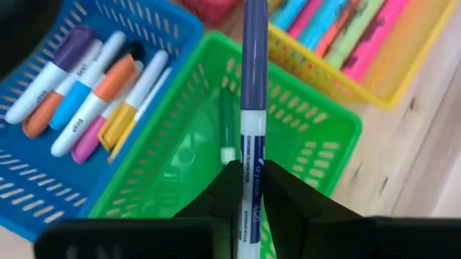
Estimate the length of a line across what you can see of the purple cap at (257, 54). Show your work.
Actual size ~ 1.1 cm
Edges: (243, 54), (267, 55)
Size in the image = sqrt((267 - 243)**2 + (55 - 54)**2) = 24 px
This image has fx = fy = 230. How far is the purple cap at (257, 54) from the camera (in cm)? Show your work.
Depth = focal length * actual size / size in the image = 230 * 1.1 / 24 = 10.5 cm
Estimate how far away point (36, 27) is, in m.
0.17
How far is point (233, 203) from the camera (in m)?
0.07
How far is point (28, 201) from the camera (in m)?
0.14
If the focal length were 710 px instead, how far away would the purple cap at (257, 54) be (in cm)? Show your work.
Depth = focal length * actual size / size in the image = 710 * 1.1 / 24 = 32.5 cm
